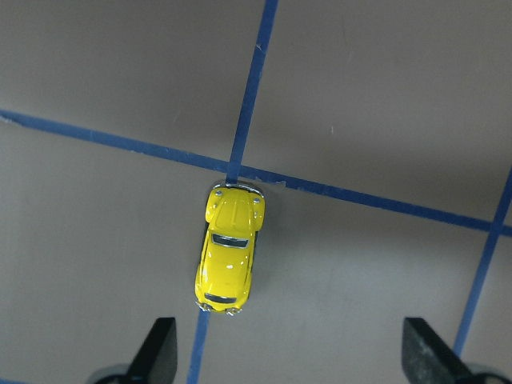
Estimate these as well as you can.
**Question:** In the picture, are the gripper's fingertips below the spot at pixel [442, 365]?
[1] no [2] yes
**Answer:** [1]

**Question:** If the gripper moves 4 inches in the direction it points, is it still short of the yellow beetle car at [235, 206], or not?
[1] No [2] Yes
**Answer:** [2]

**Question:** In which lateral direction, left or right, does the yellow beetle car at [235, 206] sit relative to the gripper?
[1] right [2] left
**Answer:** [2]

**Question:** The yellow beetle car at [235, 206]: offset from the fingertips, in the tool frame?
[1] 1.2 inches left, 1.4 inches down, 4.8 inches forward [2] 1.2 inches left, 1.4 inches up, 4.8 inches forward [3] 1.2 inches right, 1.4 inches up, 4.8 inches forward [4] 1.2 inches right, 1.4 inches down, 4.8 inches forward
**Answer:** [2]

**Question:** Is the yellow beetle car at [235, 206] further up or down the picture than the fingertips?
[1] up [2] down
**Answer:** [1]

